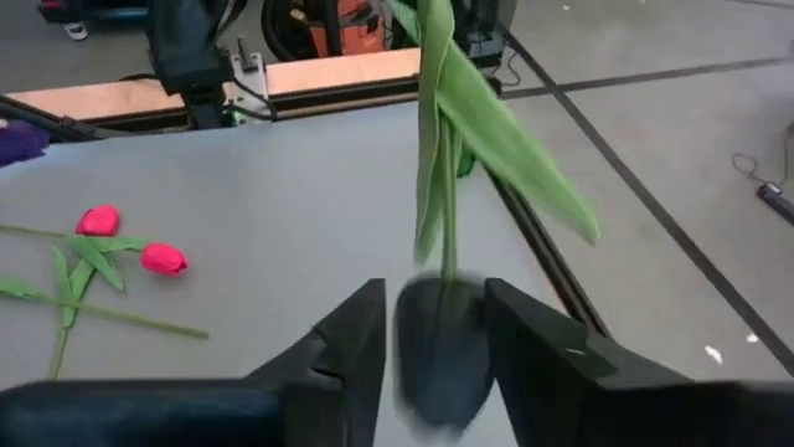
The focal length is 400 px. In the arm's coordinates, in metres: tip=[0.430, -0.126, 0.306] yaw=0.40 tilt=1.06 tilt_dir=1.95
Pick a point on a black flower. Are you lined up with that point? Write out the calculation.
Black flower: at (437, 348)
Spot straight below the gripper: (429, 337)
Gap right in the picture: about 0.002 m
Gap up in the picture: about -0.003 m
Picture right, in the arm's axes = (cos(yaw), sin(yaw)) = (cos(0.40), sin(0.40)) = (0.921, 0.389)
Picture up, in the arm's axes = (-sin(yaw), cos(yaw)) = (-0.389, 0.921)
Move = gap right * picture right + gap up * picture up = 0.002 * (0.921, 0.389) + (-0.003) * (-0.389, 0.921) = (0.003, -0.002) m
Target = tip + move = (0.430, -0.126) + (0.003, -0.002) = (0.433, -0.128) m
Distance to move = sqrt(0.003^2 + (-0.002)^2) = 0.004 m
Lined up (within 0.02 m)? 0.004 < 0.02, so yes
